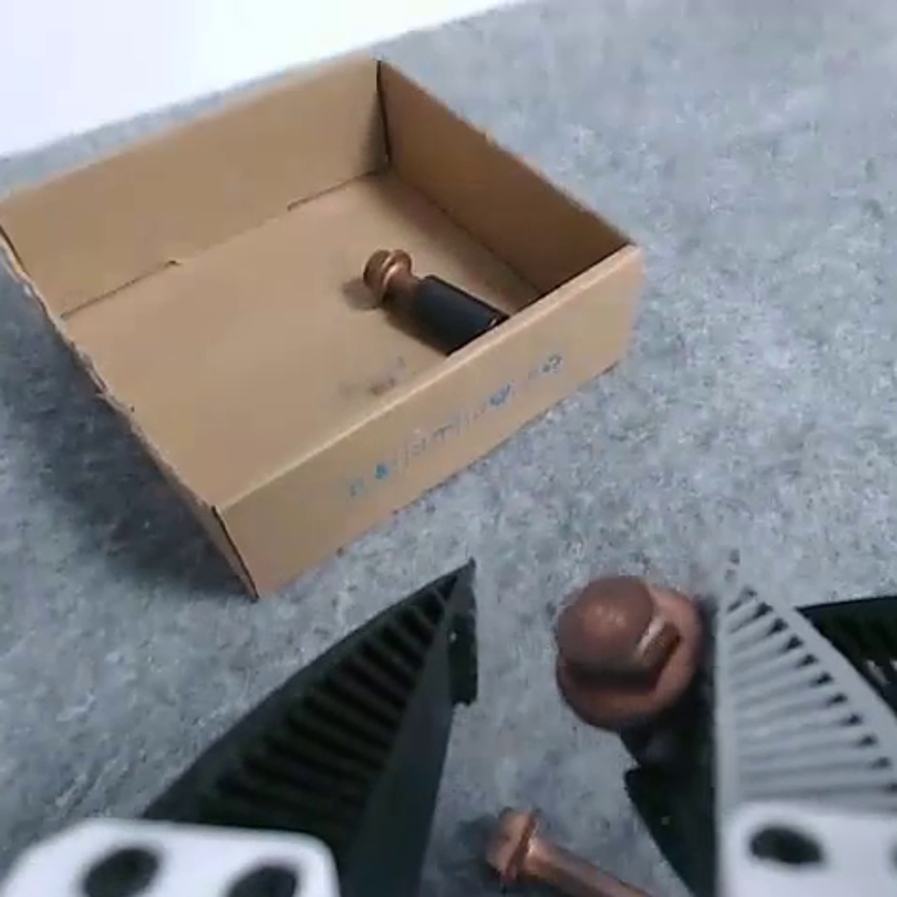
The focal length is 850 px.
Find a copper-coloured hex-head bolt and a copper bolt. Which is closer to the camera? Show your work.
Copper-coloured hex-head bolt: pixel (627, 634), depth ≈ 11.1 cm
Copper bolt: pixel (390, 279), depth ≈ 29.8 cm
Comparison: 11.1 < 29.8
Closer to the camera: copper-coloured hex-head bolt
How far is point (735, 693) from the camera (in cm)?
9.6
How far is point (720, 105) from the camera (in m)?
0.382
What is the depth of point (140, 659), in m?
0.236
